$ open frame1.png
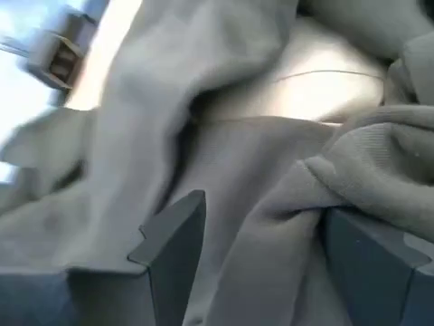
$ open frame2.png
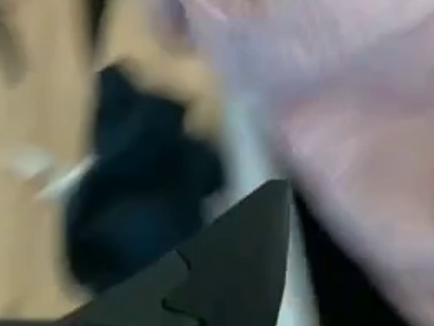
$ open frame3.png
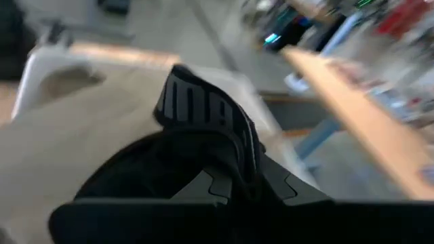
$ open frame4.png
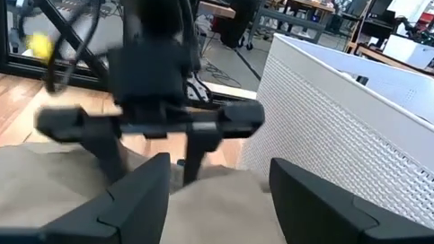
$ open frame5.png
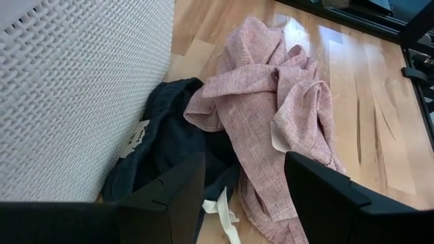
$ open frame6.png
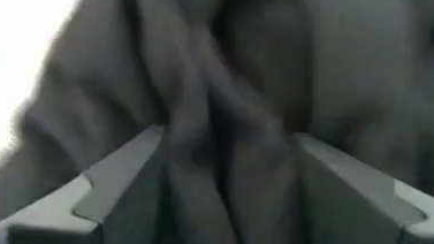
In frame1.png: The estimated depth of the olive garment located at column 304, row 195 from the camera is 0.087 meters.
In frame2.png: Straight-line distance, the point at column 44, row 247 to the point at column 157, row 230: 0.092 meters.
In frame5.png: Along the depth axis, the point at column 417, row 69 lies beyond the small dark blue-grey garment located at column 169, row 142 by 0.241 meters.
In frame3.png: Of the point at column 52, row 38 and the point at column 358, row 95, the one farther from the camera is the point at column 358, row 95.
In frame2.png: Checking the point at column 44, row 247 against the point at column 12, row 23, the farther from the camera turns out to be the point at column 12, row 23.
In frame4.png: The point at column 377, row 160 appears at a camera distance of 0.229 meters.
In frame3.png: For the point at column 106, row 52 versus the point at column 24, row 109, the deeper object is the point at column 106, row 52.
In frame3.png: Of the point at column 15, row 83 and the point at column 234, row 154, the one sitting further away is the point at column 15, row 83.
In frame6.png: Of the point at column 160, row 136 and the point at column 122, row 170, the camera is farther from the point at column 160, row 136.
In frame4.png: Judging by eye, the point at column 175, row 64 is 0.210 meters from the camera.
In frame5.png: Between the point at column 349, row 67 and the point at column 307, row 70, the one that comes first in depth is the point at column 307, row 70.
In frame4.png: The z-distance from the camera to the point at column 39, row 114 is 0.212 meters.
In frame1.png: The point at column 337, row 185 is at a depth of 0.080 meters.
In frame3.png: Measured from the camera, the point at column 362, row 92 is 1.024 meters away.
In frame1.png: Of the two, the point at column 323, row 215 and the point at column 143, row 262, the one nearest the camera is the point at column 143, row 262.
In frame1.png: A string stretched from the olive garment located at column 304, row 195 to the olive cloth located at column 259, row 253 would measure 0.023 meters.
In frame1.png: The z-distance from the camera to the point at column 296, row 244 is 0.089 meters.
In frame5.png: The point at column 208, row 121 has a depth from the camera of 0.267 meters.
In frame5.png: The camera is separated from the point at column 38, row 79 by 0.104 meters.
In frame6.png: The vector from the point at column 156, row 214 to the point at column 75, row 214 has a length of 0.038 meters.
